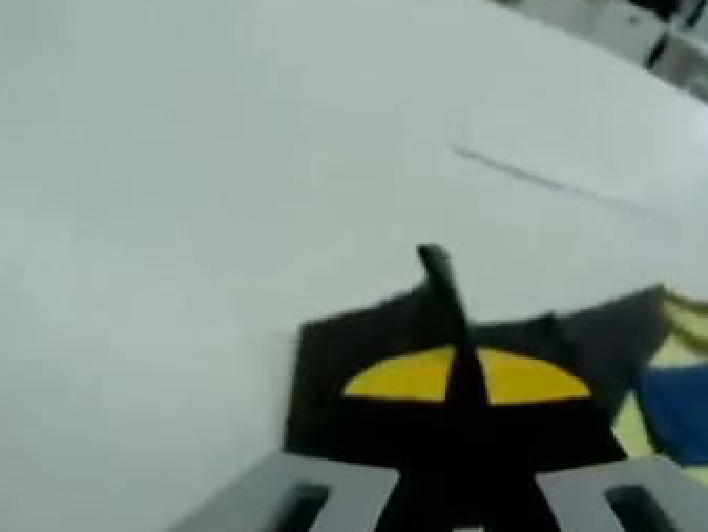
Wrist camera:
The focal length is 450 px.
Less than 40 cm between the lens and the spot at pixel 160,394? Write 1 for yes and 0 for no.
1
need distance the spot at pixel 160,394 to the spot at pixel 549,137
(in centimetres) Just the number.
47.7
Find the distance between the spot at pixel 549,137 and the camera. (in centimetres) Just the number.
47.6
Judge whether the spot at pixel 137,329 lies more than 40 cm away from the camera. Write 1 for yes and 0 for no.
0
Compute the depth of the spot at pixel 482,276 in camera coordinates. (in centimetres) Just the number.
31.9
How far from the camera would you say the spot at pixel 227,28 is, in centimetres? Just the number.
45.1
